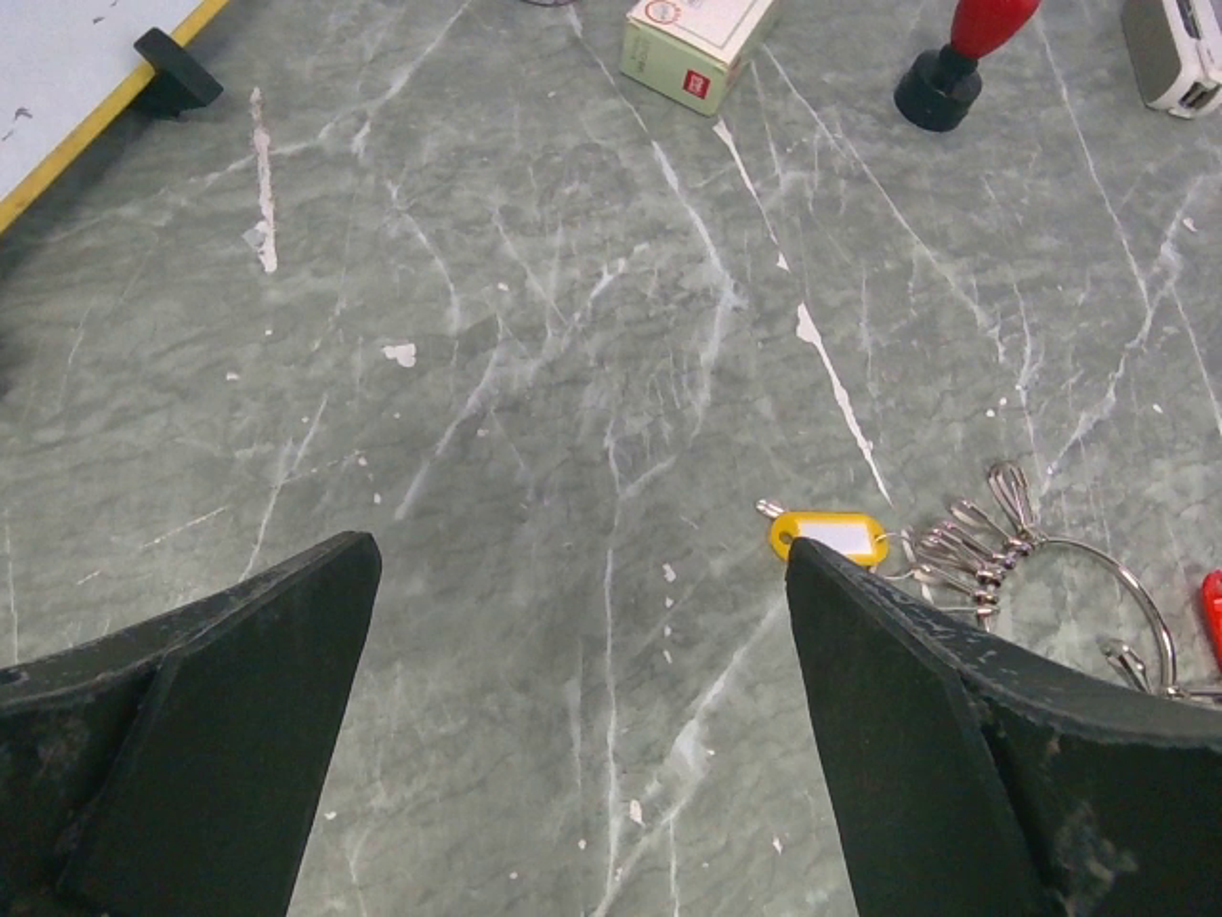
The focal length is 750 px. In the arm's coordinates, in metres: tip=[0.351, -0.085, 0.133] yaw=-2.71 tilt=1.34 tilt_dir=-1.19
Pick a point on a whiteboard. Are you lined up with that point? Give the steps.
Whiteboard: at (73, 67)
Where the gripper would land, going straight down: (552, 674)
Error right in the image ≈ -0.197 m
Error up in the image ≈ 0.211 m
Image right, in the arm's axes = (cos(yaw), sin(yaw)) = (cos(-2.71), sin(-2.71)) = (-0.908, -0.418)
Image up, in the arm's axes = (-sin(yaw), cos(yaw)) = (0.418, -0.908)
Move = error right · image right + error up · image up = -0.197 · (-0.908, -0.418) + 0.211 · (0.418, -0.908) = (0.267, -0.109) m
New position = tip + move = (0.351, -0.085) + (0.267, -0.109) = (0.618, -0.194) m
Distance to move = √(0.267² + (-0.109)²) = 0.288 m
Lined up (within 0.02 m)? 0.288 ≥ 0.02, so no
